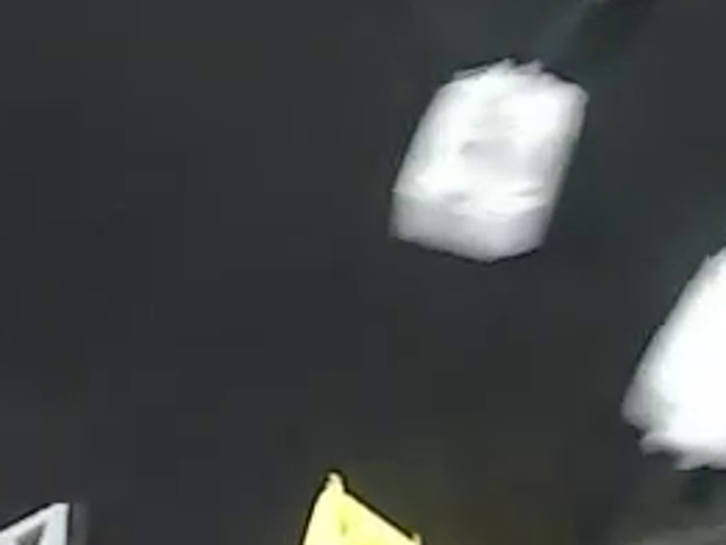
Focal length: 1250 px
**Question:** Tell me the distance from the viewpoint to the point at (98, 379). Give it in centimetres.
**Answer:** 29.3 cm.

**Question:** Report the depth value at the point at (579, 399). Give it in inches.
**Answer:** 11.9 in.

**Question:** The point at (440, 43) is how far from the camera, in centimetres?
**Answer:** 37.5 cm.

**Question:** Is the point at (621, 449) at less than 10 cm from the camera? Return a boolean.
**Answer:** False

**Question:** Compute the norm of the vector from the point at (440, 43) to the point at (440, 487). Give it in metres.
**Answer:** 0.146 m.

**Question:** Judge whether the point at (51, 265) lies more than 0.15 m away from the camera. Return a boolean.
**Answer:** True

